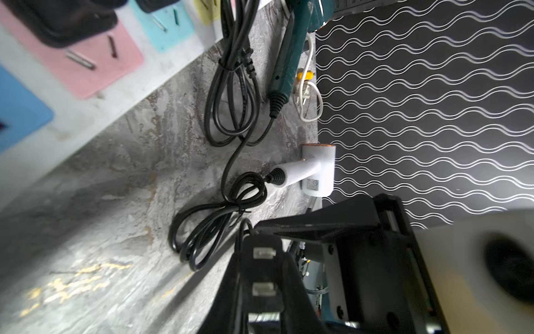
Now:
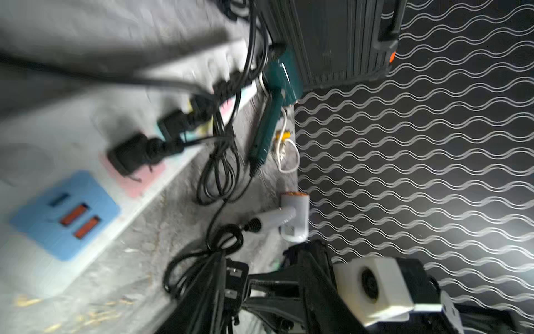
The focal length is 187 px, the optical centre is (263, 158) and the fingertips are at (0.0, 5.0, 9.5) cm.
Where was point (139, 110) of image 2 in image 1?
out of view
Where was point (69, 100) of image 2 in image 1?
out of view
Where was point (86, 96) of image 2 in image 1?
out of view
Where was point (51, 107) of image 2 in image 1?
out of view
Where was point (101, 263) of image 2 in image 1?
[61, 215]
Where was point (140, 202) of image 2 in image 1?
[101, 111]
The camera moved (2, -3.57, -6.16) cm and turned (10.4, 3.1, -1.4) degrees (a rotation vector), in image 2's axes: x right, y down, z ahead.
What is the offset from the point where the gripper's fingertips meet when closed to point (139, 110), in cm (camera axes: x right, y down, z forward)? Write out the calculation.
In image 1: out of view, so can't triangulate
Depth by eye: about 13.1 cm
Right of the camera: about -8.7 cm
Down from the camera: about -3.1 cm
From the fingertips = (right, down, depth) - fingertips = (-8.7, -3.1, 13.1) - (0.0, 5.0, 9.5) = (-8.7, -8.1, 3.6) cm
Would closing now pinch that exact spot? no
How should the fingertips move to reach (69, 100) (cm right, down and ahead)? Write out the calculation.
In image 1: out of view, so can't triangulate
Depth by eye: about 9.8 cm
Right of the camera: about -10.2 cm
Down from the camera: about -2.8 cm
From the fingertips = (right, down, depth) - fingertips = (-10.2, -2.8, 9.8) - (0.0, 5.0, 9.5) = (-10.2, -7.8, 0.3) cm
Would closing now pinch that exact spot? no
